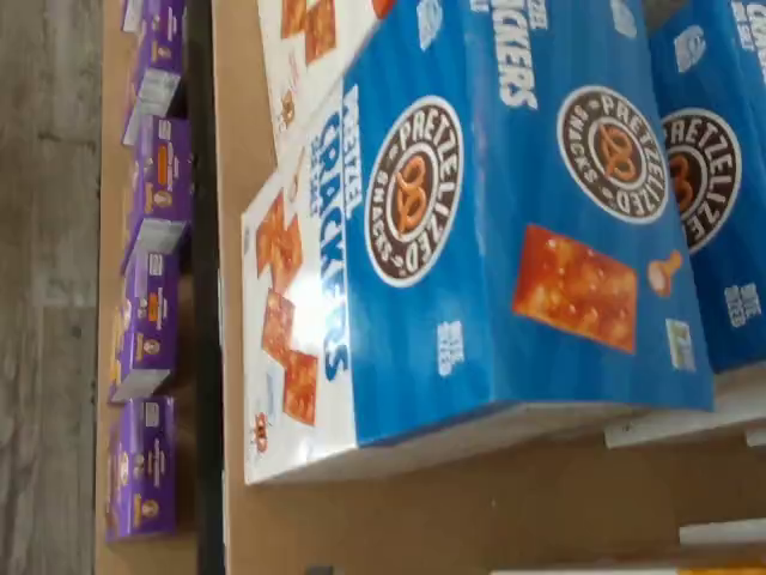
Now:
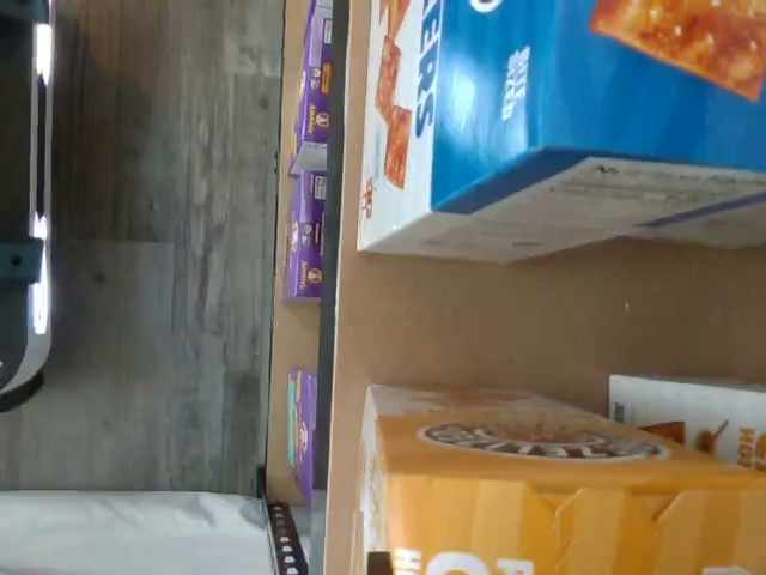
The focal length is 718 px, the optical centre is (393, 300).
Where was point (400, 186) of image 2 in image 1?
[308, 422]
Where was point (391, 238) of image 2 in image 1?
[296, 471]
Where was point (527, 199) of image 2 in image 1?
[452, 432]
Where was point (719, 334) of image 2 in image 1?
[573, 519]
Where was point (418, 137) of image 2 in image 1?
[330, 380]
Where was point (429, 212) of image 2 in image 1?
[353, 448]
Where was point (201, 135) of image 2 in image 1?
[6, 370]
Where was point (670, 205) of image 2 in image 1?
[560, 425]
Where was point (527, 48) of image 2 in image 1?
[457, 321]
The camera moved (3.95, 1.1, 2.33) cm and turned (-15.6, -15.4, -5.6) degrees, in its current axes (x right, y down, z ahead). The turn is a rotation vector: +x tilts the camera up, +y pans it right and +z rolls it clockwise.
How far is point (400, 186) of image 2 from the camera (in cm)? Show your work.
Same point in image 1: (308, 422)
Lens distortion: small
Without the rotation = (308, 422) rotated by (15.6, 15.4, 5.6) degrees = (501, 225)
Parallax in x = 501 − 400 = 101 px
Pixels from centre = 501 − 393 = 108 px
Depth = (focal length × move right − pixels from centre × move ahead) ÷ parallax = (718 × 3.95 − 108 × 2.33) ÷ 101 = (2836.1 − 251.64) ÷ 101 = 2584.46 ÷ 101 = 25.6 cm
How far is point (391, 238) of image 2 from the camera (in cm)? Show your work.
Same point in image 1: (296, 471)
Lens distortion: small
Without the rotation = (296, 471) rotated by (15.6, 15.4, 5.6) degrees = (485, 271)
Parallax in x = 485 − 391 = 94 px
Pixels from centre = 485 − 393 = 92 px
Depth = (focal length × move right − pixels from centre × move ahead) ÷ parallax = (718 × 3.95 − 92 × 2.33) ÷ 94 = (2836.1 − 214.36) ÷ 94 = 2621.74 ÷ 94 = 27.9 cm
